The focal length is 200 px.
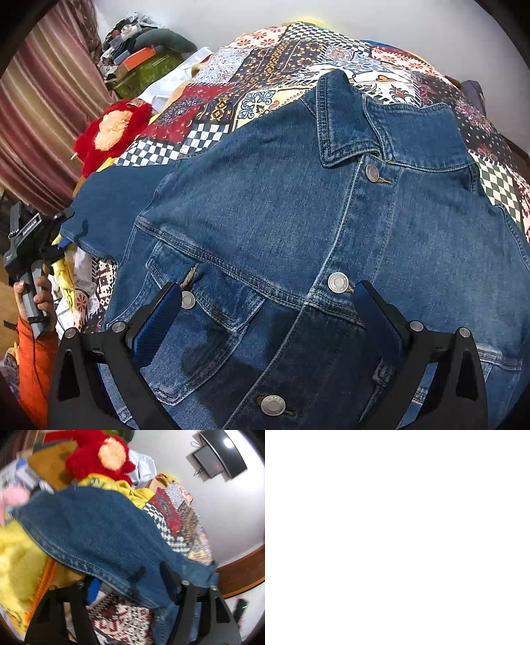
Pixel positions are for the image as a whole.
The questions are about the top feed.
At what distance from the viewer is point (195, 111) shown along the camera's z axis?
317mm

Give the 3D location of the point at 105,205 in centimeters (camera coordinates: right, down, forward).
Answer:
(-26.9, -2.7, 25.7)

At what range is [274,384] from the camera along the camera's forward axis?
0.10 m

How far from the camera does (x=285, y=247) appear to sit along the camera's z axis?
16.0 centimetres

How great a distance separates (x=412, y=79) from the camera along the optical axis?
0.721ft

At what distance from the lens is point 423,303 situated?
112 mm

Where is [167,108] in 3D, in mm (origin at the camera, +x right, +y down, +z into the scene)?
(-243, -274, 392)

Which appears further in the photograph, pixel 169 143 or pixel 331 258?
pixel 169 143

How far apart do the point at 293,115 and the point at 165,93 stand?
2.112 ft

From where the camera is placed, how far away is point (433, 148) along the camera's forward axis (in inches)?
5.56

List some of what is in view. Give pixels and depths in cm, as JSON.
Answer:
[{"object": "patchwork quilt", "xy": [265, 66], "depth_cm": 35.7}, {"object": "blue denim jacket", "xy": [298, 215], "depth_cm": 16.7}]

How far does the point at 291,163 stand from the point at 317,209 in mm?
52

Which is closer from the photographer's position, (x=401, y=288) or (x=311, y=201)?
(x=401, y=288)

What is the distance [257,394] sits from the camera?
10.0 centimetres

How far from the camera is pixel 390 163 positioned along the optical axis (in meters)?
0.16

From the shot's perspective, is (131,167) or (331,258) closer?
(331,258)

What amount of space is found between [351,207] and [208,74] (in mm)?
483

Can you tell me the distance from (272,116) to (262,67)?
299 mm
